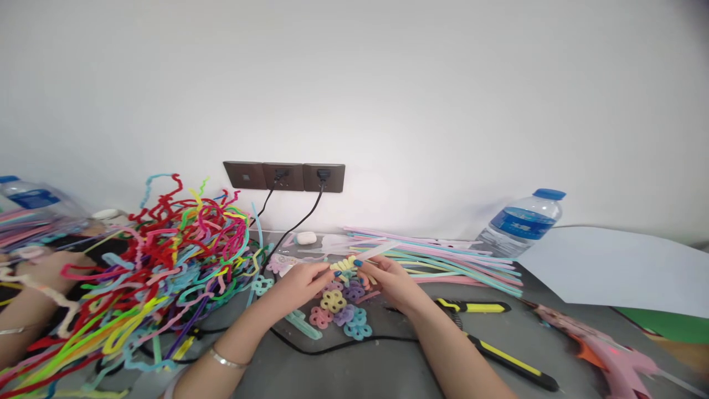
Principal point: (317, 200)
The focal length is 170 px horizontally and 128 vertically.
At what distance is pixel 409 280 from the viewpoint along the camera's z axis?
25.6 cm

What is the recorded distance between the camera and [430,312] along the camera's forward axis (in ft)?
0.743

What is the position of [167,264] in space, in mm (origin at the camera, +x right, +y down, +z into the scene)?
(-217, 123, 250)

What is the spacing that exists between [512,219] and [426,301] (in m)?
0.258

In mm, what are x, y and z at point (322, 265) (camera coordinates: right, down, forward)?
(8, 142, 286)

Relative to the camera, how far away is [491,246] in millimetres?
363

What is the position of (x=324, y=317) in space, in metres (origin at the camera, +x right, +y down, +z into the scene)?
(0.011, 0.255, 0.283)

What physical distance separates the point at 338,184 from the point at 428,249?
26.2 centimetres

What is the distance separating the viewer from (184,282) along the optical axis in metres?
0.264

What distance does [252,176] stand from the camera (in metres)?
0.376

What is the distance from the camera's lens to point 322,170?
347 millimetres

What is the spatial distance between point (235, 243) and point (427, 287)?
38.3 cm

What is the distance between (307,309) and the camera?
1.012ft

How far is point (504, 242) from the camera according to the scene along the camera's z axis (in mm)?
346

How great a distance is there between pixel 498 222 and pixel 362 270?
0.988 ft

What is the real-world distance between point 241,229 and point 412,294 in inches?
11.88

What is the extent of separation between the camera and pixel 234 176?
14.98 inches

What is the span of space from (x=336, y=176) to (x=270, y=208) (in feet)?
0.749
